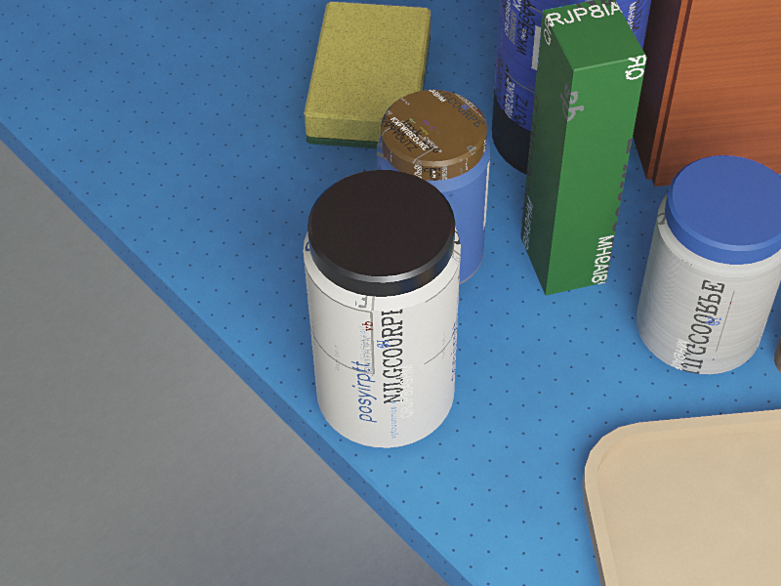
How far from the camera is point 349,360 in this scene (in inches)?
27.84

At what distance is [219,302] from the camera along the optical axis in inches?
32.91

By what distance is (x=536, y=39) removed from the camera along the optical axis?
0.806 metres

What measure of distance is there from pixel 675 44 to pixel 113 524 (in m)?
1.186

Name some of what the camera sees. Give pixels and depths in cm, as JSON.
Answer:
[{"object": "jar", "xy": [713, 265], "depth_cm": 72.4}]

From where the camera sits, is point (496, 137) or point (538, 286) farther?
point (496, 137)

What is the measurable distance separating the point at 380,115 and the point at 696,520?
32.3cm

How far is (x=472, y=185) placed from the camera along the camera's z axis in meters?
0.769

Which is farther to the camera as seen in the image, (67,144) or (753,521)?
(67,144)

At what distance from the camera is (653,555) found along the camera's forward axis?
72.8cm

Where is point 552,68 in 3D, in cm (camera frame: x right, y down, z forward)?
(8.3, -11.6, 72.5)

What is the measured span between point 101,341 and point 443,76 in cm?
111.4

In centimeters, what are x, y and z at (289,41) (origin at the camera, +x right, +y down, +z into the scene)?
(-7.0, -17.5, 97.4)

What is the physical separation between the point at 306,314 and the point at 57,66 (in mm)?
278

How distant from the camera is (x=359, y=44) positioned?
3.052 ft

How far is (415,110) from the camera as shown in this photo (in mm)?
772

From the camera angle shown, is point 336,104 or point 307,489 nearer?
point 336,104

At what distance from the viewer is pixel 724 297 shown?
2.417ft
